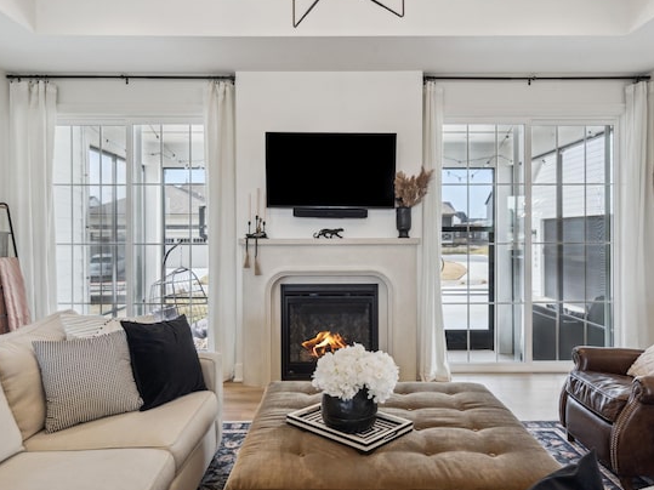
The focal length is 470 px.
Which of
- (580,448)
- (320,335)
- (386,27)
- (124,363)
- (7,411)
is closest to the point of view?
(7,411)

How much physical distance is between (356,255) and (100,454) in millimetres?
2700

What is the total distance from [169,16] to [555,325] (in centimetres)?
440

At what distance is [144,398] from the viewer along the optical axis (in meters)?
2.23

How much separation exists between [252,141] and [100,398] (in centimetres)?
273

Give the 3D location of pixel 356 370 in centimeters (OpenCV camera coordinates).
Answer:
(12, 51, 190)

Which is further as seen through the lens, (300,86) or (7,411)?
(300,86)

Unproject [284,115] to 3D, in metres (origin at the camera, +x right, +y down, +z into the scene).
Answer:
(-0.39, -1.18, 4.26)

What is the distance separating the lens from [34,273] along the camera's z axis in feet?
14.4

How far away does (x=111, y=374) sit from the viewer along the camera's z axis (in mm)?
2151

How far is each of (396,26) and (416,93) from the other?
0.83 meters

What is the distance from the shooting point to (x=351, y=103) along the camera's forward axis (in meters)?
4.26

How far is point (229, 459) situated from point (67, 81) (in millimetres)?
3787

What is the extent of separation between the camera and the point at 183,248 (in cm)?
461

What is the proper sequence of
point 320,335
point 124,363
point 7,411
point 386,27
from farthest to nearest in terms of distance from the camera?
point 320,335 > point 386,27 > point 124,363 > point 7,411

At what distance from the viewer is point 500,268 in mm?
4546

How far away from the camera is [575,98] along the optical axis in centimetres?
439

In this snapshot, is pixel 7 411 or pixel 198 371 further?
pixel 198 371

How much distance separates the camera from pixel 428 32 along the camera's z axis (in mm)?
3507

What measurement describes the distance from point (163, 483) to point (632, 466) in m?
2.19

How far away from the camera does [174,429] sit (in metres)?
2.00

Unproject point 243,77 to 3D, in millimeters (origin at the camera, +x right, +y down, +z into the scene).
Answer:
(-757, -1525, 4253)
